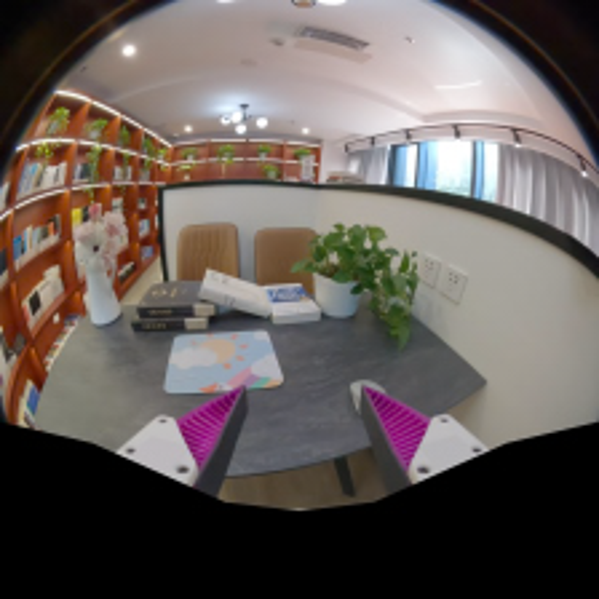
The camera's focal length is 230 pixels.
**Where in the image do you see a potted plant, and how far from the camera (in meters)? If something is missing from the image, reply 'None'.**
(365, 268), 0.592 meters

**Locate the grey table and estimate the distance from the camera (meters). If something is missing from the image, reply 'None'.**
(322, 402), 0.416 meters

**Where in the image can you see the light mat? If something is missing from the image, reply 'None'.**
(225, 356)

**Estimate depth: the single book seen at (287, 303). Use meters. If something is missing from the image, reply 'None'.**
0.709

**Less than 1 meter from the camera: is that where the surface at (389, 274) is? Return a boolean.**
True

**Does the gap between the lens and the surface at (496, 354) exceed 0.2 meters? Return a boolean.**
True

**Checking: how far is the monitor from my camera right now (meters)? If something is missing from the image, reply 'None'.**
None

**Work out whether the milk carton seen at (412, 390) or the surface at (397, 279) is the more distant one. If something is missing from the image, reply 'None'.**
None

